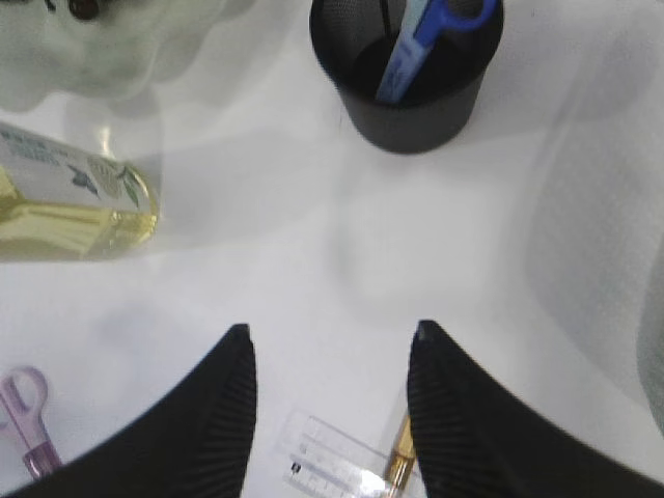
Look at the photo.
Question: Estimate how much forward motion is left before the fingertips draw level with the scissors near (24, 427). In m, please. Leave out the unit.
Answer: 0.160

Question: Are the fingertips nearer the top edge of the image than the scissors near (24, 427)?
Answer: yes

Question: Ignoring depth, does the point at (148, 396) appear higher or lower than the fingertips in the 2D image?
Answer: lower

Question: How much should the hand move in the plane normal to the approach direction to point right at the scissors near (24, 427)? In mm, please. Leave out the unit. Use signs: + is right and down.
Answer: (-199, 186)

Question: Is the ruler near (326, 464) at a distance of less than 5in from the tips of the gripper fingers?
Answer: no

